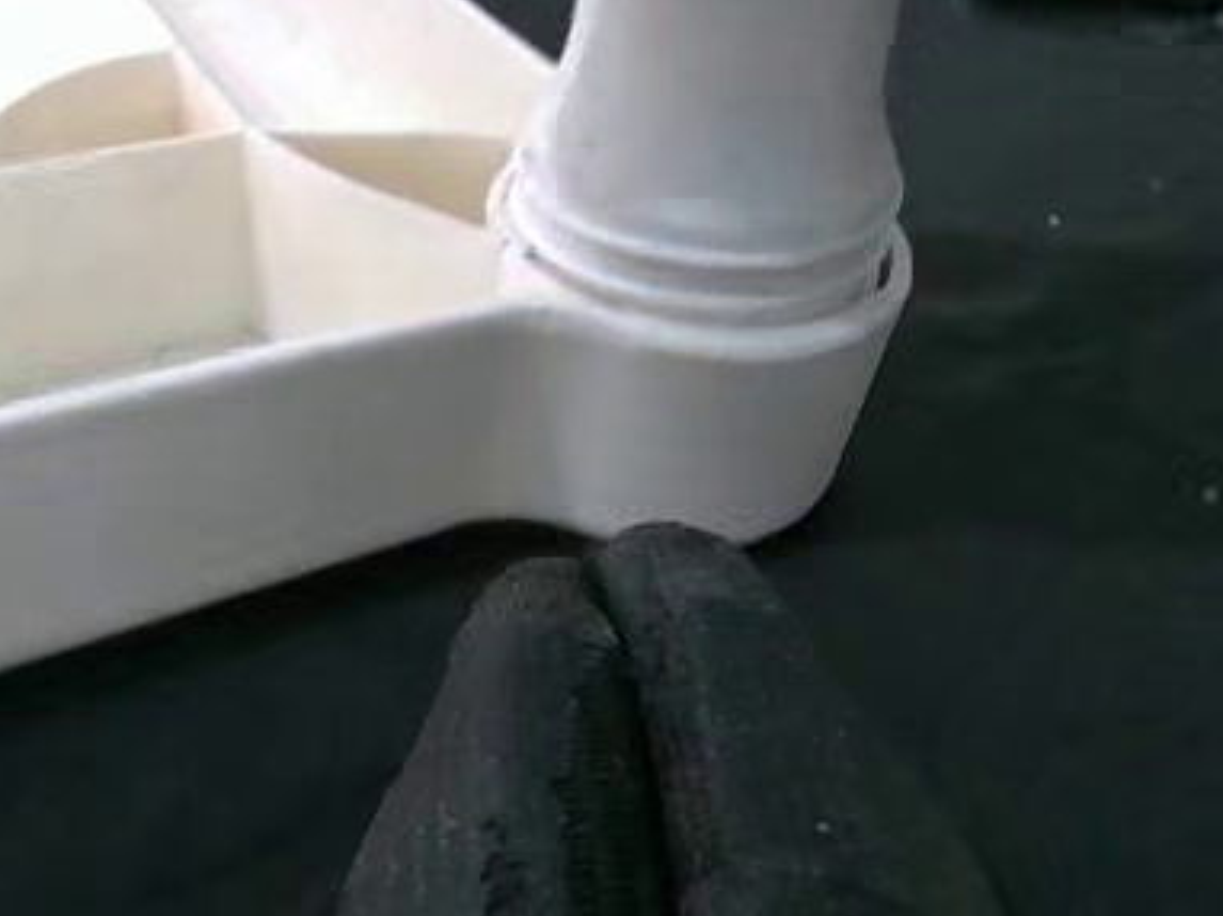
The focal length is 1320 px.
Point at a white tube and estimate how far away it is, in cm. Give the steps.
Location: (709, 164)
Endpoints: (557, 74), (882, 106)
Apparent span = √((882 − 557)² + (106 − 74)²) = 327 px
Actual span ≈ 3.9 cm
Distance from the camera = focal length × actual span ÷ apparent span = 1320 × 3.9 ÷ 327 = 15.7 cm
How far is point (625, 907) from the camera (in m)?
0.06
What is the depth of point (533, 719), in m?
0.07
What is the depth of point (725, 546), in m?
0.09
